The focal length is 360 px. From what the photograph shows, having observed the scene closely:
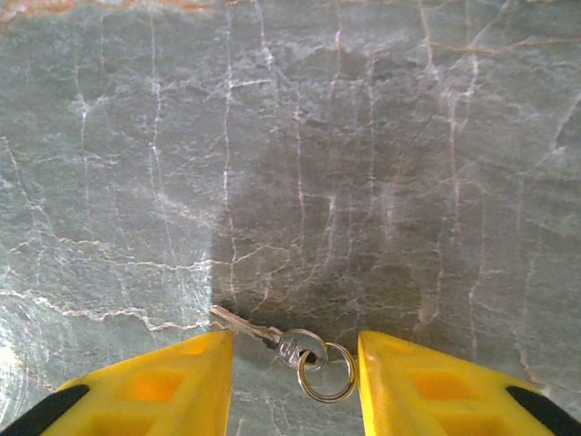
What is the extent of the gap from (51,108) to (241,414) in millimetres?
99

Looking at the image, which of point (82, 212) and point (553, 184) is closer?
point (553, 184)

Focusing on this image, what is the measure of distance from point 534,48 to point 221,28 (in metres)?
0.064

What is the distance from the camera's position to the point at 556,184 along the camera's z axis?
0.242 ft

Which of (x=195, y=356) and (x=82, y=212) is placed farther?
(x=82, y=212)

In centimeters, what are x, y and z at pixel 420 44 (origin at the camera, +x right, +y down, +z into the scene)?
(2.6, -3.5, 7.2)

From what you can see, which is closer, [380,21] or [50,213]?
[380,21]

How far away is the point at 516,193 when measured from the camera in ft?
0.248

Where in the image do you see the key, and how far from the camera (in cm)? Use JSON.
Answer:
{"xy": [259, 333], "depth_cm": 9.6}

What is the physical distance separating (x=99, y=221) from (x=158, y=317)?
0.103 ft

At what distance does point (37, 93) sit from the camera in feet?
0.298

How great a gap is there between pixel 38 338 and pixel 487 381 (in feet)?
0.415

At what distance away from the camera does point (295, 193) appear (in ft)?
0.278

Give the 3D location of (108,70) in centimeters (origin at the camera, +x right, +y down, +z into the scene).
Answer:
(-4.5, -3.5, 8.6)

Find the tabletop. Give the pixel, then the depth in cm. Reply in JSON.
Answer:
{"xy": [318, 136], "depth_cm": 8.0}

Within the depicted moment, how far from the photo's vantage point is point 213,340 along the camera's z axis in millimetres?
83

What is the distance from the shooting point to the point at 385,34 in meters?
0.073

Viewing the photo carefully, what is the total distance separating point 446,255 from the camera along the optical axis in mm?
82

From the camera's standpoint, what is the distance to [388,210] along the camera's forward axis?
0.082 m
